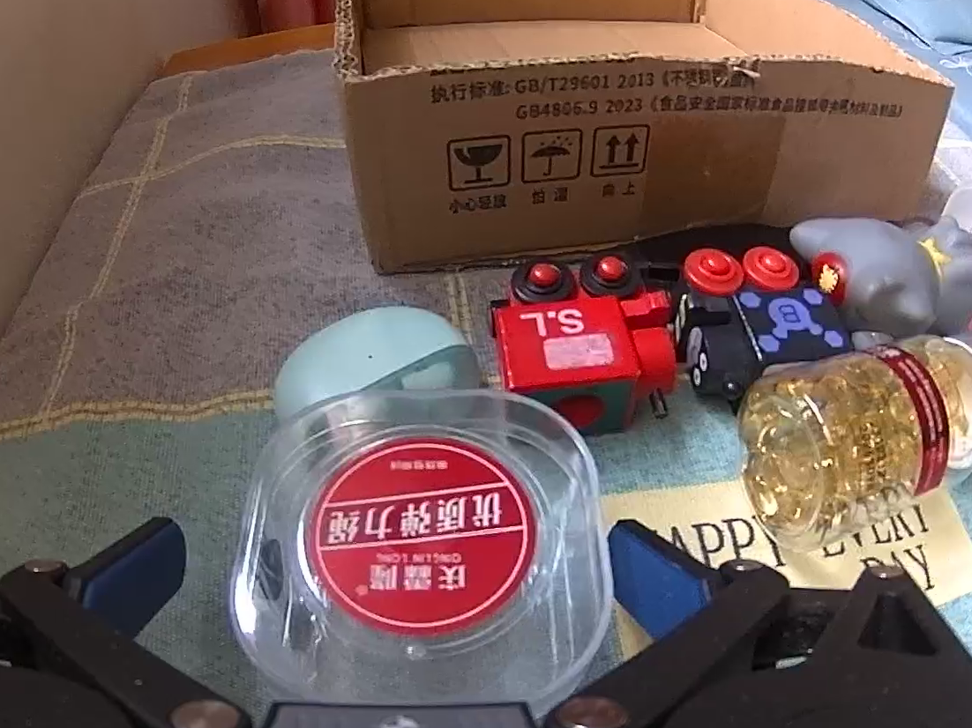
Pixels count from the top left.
<question>Which is nearer to the camera, would you say: the cardboard box or the red round label at 422,531?</question>
<answer>The red round label</answer>
<question>Compared to 2 cm, is the red round label at 422,531 wider? (Y/N)</question>
<answer>Y</answer>
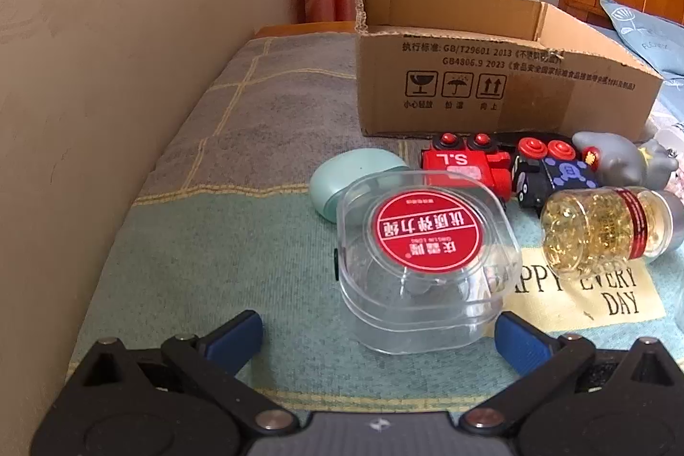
<question>Which is nearer to the camera, would you say: the cardboard box or the red label at 427,231?</question>
<answer>The red label</answer>
<question>Compared to 10 cm, is the red label at 427,231 wider? (Y/N)</question>
<answer>N</answer>
